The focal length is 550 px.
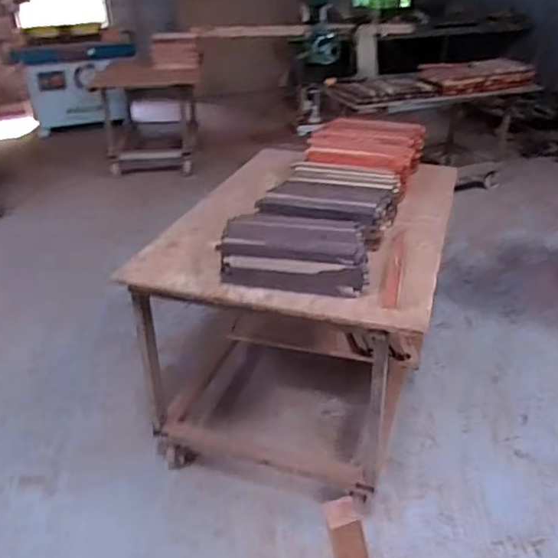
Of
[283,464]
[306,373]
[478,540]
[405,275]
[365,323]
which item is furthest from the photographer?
[306,373]

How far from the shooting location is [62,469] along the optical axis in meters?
1.851

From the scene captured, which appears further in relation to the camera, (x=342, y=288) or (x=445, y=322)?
(x=445, y=322)

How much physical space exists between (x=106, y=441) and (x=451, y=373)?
133.5cm

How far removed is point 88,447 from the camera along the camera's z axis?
1.906 metres

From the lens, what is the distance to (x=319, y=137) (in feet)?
6.271

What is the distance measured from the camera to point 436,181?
1939 mm

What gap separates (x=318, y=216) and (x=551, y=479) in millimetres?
1132

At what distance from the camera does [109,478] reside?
180.8 centimetres

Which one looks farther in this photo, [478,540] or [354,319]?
[478,540]

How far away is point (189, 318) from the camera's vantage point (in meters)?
2.430

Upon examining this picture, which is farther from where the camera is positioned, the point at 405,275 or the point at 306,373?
the point at 306,373

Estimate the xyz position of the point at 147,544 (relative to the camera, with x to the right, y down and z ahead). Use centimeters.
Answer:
(-38.2, 77.0, 160.2)

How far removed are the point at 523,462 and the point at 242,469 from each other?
91.0 cm

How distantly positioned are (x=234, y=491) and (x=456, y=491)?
69.0 cm

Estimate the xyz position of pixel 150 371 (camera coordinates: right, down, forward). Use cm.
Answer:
(-37.6, 27.0, 161.5)

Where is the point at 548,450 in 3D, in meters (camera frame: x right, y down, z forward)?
(0.888, 0.565, 1.827)

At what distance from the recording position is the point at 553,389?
2.128 m

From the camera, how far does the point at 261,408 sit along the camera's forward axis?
203.2 cm

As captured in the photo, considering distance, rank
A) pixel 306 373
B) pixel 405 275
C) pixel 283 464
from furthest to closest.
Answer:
1. pixel 306 373
2. pixel 283 464
3. pixel 405 275

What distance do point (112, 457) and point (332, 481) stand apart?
0.756 meters

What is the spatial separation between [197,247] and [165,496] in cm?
79.8

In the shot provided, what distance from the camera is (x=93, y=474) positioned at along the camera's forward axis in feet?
5.980
